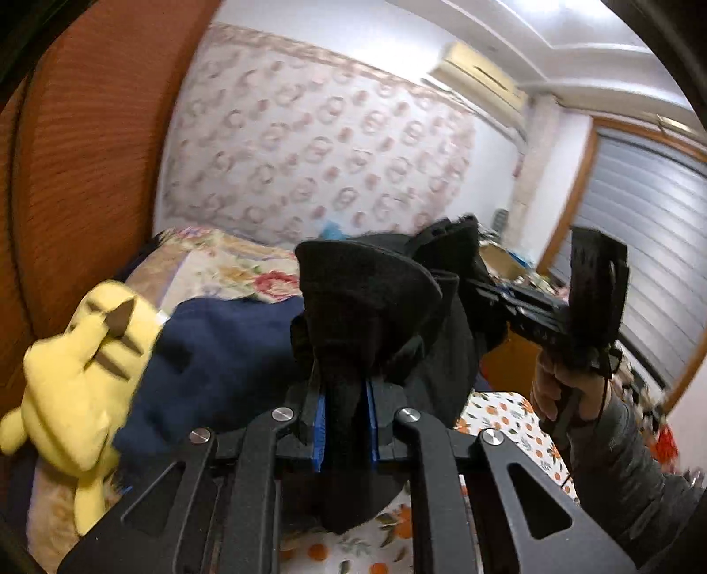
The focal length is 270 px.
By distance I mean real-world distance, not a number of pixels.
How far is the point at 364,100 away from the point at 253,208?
1.05 m

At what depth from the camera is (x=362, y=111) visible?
1.50 metres

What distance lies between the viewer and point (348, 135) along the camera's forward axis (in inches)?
62.02

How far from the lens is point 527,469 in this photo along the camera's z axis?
0.05 meters

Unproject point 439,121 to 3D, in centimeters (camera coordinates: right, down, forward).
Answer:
(65.0, -125.7, 158.6)

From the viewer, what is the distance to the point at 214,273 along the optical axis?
0.89 metres

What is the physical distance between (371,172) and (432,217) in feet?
1.92

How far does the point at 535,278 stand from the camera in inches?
61.13

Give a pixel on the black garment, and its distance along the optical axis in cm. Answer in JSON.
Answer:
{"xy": [371, 305], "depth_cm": 9.9}

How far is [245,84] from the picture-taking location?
1.24 metres

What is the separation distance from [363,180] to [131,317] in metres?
1.69

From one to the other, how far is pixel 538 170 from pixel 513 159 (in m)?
0.34

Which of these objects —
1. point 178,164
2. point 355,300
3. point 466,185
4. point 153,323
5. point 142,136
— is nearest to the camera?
point 355,300

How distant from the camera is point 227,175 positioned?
154.6cm

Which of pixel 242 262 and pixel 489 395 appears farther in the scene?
pixel 242 262

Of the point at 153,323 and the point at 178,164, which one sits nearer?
the point at 153,323

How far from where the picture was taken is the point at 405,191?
1832 millimetres

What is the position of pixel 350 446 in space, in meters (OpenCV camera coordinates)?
(0.001, 0.059, 0.096)
